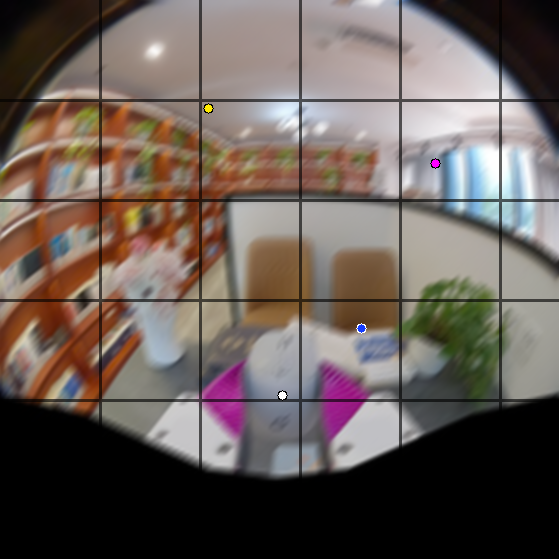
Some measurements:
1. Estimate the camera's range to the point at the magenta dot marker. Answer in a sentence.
The depth is 248.9 centimeters.
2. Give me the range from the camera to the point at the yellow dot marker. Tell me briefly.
192.2 centimeters from the camera.
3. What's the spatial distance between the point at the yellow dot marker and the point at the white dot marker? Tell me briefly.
Looks like 293.5 centimeters.
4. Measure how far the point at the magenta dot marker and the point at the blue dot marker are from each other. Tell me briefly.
Roughly 333.8 centimeters in a straight line.
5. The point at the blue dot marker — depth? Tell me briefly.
110.6 centimeters or so.
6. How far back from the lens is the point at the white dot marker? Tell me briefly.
12.2 centimeters or so.
